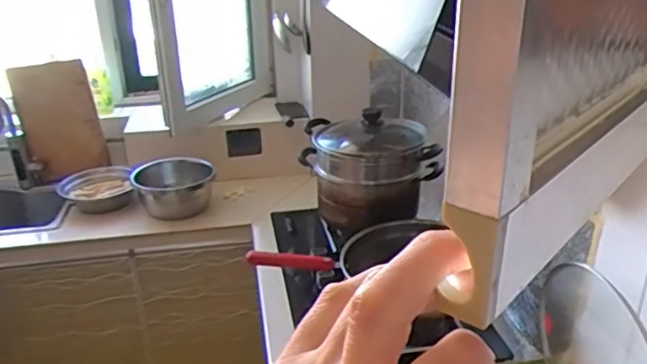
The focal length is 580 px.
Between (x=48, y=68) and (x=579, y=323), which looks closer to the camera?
(x=579, y=323)

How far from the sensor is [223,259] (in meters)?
1.824

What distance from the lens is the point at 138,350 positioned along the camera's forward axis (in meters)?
1.952

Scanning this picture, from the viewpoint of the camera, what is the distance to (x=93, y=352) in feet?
6.290

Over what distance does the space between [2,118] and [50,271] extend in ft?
1.926

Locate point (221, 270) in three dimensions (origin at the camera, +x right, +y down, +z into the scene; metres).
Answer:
(-0.325, 0.280, 1.844)

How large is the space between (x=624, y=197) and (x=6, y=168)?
6.244ft

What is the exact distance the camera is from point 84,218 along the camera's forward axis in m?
1.767

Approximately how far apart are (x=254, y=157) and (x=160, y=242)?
0.460 metres

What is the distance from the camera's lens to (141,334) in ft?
6.297

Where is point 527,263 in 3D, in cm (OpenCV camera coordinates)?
(6.6, 2.6, 18.8)

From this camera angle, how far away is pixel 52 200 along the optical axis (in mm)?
2011

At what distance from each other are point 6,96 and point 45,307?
73.2 cm

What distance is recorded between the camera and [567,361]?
3.540 feet

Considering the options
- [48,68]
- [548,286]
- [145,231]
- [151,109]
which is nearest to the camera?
[548,286]

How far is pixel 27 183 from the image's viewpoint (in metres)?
1.995

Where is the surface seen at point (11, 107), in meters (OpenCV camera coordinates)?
(-1.081, -0.258, 2.011)

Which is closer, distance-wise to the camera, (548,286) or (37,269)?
(548,286)

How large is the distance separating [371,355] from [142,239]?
163.8cm

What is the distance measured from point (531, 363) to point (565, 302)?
0.184 metres

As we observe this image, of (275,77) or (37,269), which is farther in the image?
(275,77)

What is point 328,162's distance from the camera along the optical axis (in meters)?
1.528

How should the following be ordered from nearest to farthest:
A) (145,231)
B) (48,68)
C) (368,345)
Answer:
(368,345) < (145,231) < (48,68)
